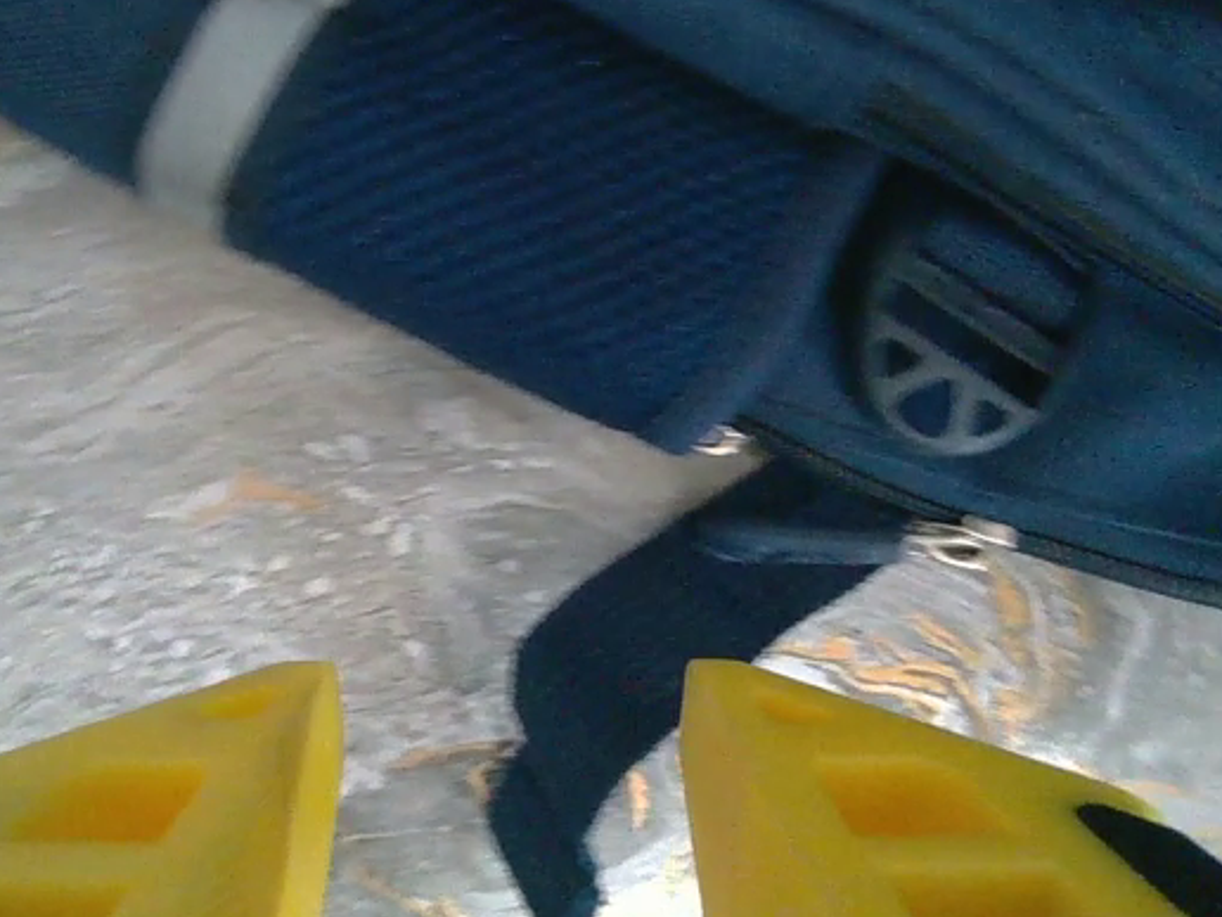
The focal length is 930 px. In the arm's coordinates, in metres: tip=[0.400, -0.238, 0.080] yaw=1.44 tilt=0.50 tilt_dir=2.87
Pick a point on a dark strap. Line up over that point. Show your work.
Dark strap: pixel (616, 669)
Where the gripper would land: (471, 583)
Offset right in the picture ≈ 0.023 m
Offset up in the picture ≈ -0.012 m
Picture right, in the arm's axes = (cos(yaw), sin(yaw)) = (cos(1.44), sin(1.44)) = (0.130, 0.991)
Picture up, in the arm's axes = (-sin(yaw), cos(yaw)) = (-0.991, 0.130)
Move = offset right × picture right + offset up × picture up = 0.023 × (0.130, 0.991) + (-0.012) × (-0.991, 0.130) = (0.015, 0.021) m
Target = tip + move = (0.400, -0.238) + (0.015, 0.021) = (0.415, -0.217) m
Length of the move = √(0.015² + 0.021²) = 0.026 m
Lined up before moving (within 0.02 m)? 0.026 ≥ 0.02, so no
